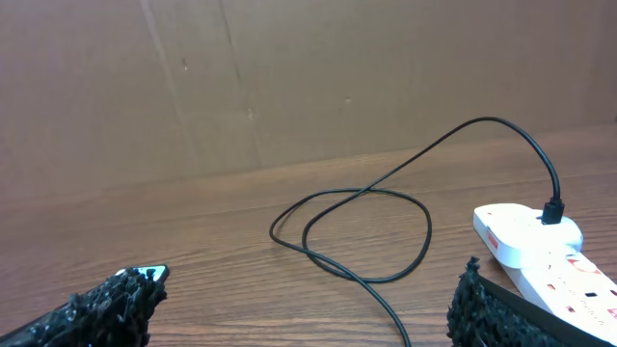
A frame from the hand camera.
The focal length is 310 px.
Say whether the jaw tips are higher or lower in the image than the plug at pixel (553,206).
Lower.
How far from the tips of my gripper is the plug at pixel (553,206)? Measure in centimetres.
Approximately 28.0 cm.
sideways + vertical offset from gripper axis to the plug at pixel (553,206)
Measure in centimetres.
21.6 cm right, then 6.9 cm down.
